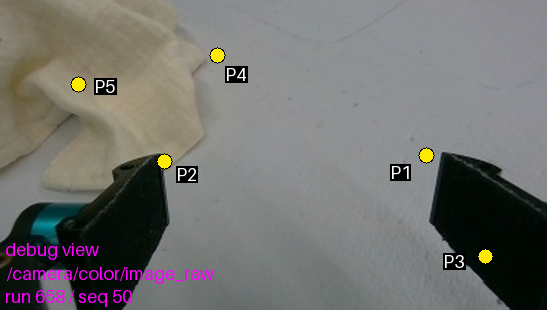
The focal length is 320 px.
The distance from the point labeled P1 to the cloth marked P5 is 20.6 centimetres.
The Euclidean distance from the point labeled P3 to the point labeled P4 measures 22.9 centimetres.
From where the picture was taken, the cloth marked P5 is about 18.4 centimetres away.
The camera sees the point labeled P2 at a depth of 18.5 centimetres.
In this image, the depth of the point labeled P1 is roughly 18.5 centimetres.
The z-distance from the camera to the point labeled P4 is 25.8 centimetres.
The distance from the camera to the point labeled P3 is 7.9 centimetres.
